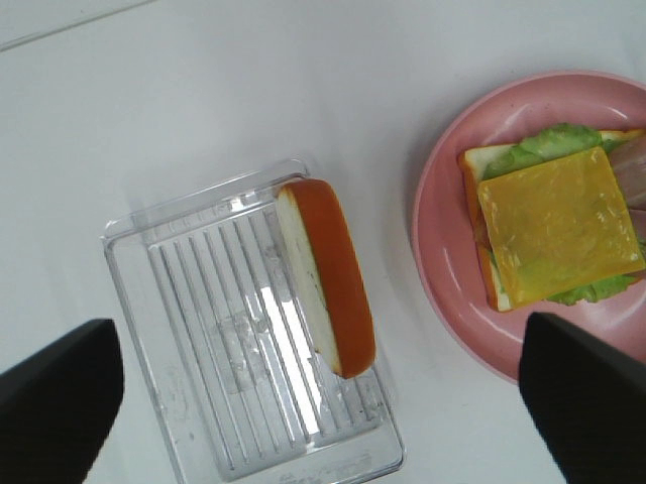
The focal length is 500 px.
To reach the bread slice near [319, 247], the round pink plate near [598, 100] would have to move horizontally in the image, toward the left.
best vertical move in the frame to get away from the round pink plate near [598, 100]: down
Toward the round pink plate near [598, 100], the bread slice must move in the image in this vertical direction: up.
